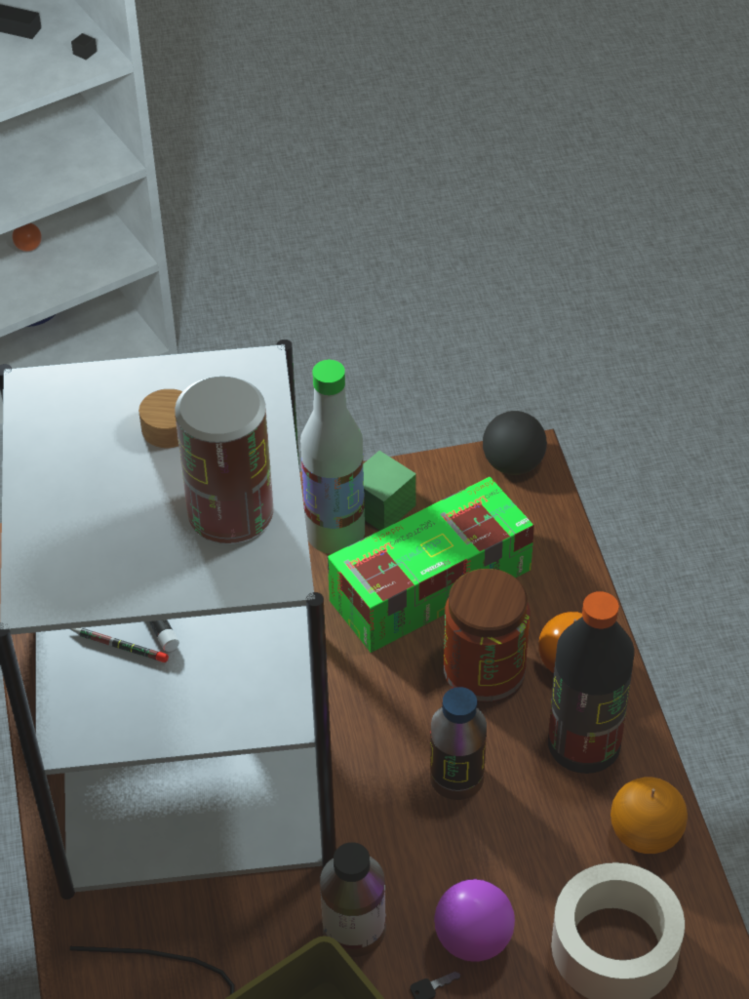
- Is the jar at pixel (487, 634) at less than 10 ft from the camera? Yes or no?
= Yes.
- Not the pixel distance, the real one: how far is the jar at pixel (487, 634) from the ball at pixel (474, 920)? Measure in feet.
= 0.9
- Looking at this photo, what's the depth of the ball at pixel (474, 920)? Measure in feet.
= 5.4
- Checking: how far is point (488, 869) from the bottle at pixel (457, 745)? Measure in feet.
= 0.4
- Estimate how far from the lens the bottle at pixel (457, 745) is. Measure in feet.
= 5.7
- Estimate the camera's range to point (326, 1). Measure in feet.
= 12.0
- Point (708, 557) further away than point (378, 647)? Yes or no?
= Yes.
